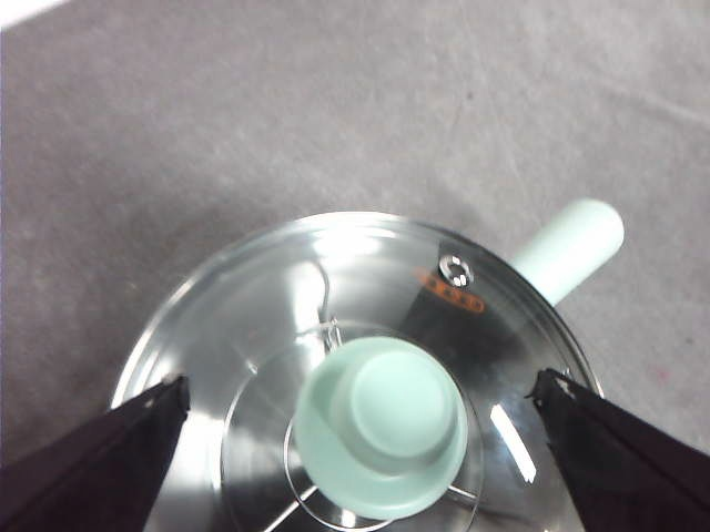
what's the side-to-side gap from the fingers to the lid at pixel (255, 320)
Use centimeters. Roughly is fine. To be in line with the lid at pixel (255, 320), the fingertips should slide 4 cm left.
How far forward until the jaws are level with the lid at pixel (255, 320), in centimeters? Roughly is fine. For the fingertips to be even with the lid at pixel (255, 320), the arm must advance 6 cm.
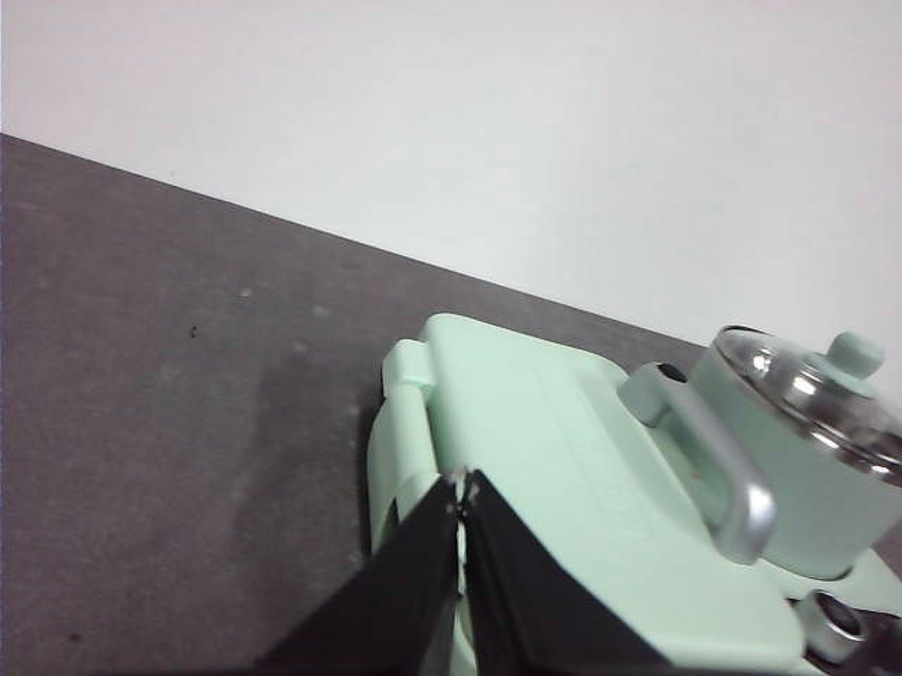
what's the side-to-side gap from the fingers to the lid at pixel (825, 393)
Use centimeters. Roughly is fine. To be in line with the lid at pixel (825, 393), the fingertips should slide 23 cm right.
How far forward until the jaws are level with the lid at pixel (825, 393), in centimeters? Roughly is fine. For the fingertips to be even with the lid at pixel (825, 393), the arm must advance 27 cm.
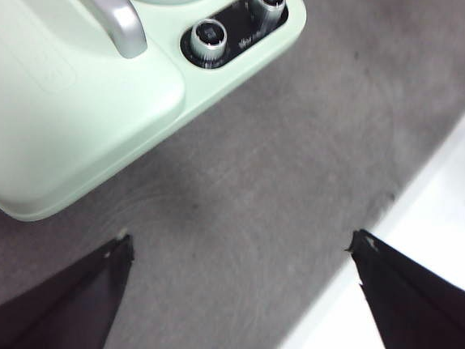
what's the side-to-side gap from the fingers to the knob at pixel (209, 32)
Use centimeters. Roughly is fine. To be in line with the knob at pixel (209, 32), the fingertips should slide 3 cm left.
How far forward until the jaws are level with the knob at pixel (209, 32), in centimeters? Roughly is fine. For the fingertips to be even with the knob at pixel (209, 32), the arm must advance 26 cm.
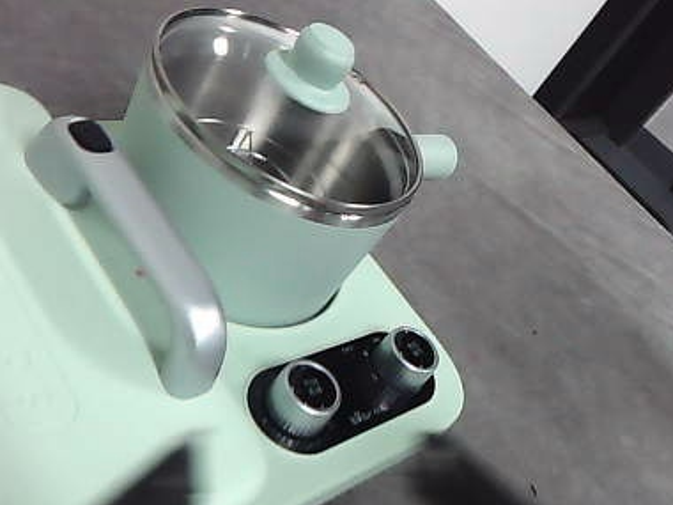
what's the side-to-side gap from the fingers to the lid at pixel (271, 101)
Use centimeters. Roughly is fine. To be in line with the lid at pixel (271, 101), the fingertips should slide 2 cm left.
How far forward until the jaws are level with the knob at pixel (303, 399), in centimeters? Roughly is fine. For the fingertips to be even with the knob at pixel (303, 399), the arm must advance 23 cm.
